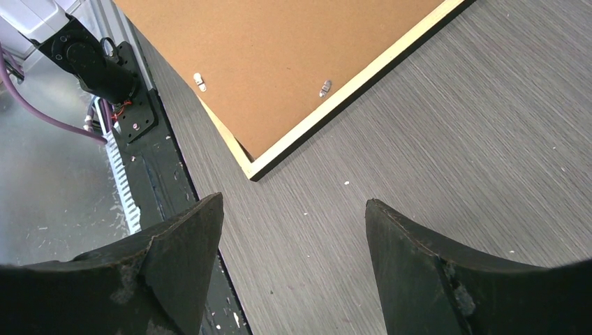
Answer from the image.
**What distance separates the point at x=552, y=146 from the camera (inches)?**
Maybe 11.3 in.

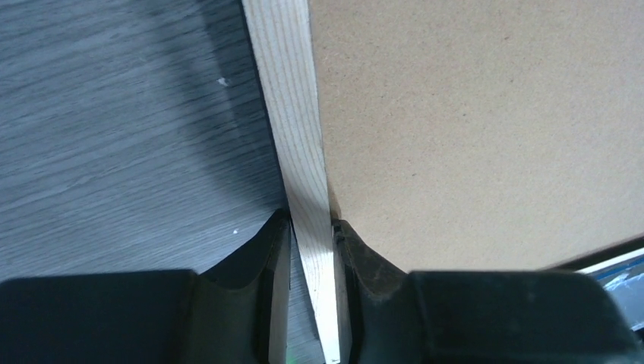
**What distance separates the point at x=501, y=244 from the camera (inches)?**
Maybe 8.3 in.

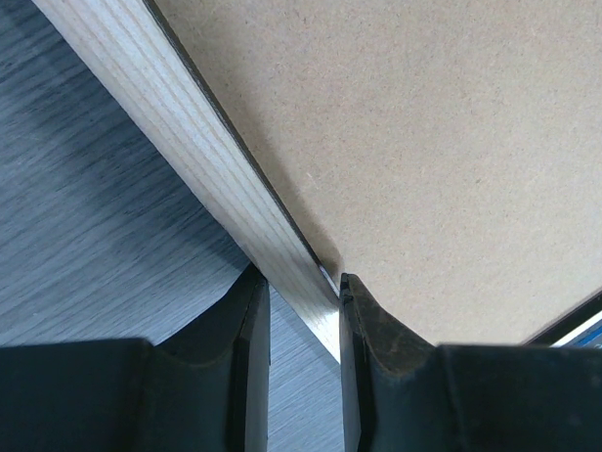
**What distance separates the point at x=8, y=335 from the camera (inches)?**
Maybe 5.0 in.

